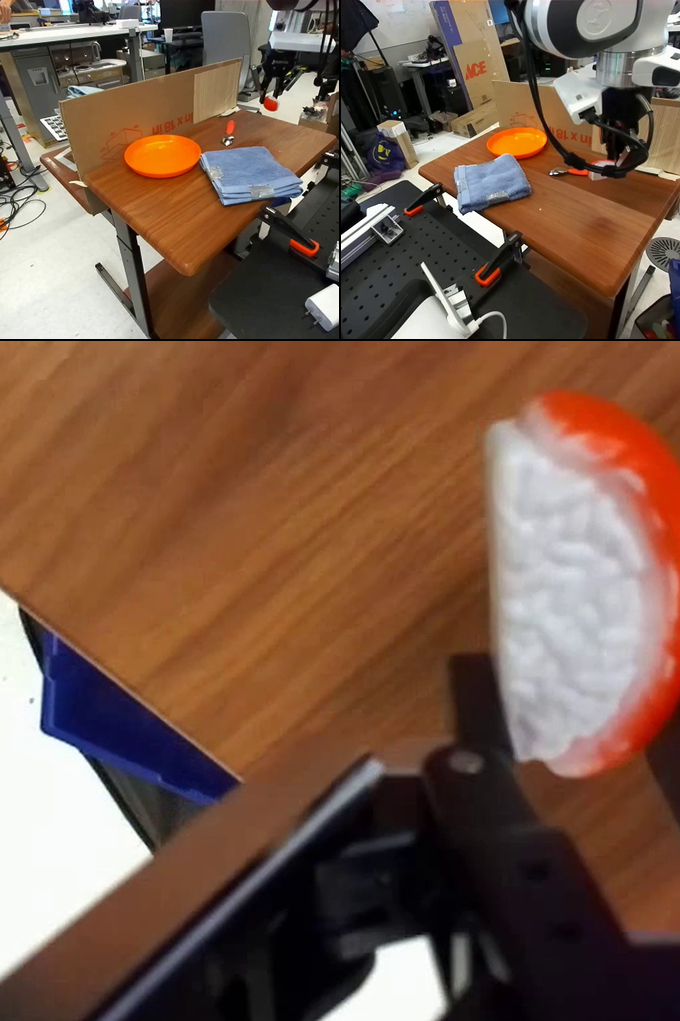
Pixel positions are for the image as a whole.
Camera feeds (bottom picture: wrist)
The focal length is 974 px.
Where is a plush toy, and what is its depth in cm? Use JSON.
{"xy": [568, 590], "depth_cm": 14.1}
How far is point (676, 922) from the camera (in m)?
0.277
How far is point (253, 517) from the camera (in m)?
0.225
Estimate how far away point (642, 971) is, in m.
0.083
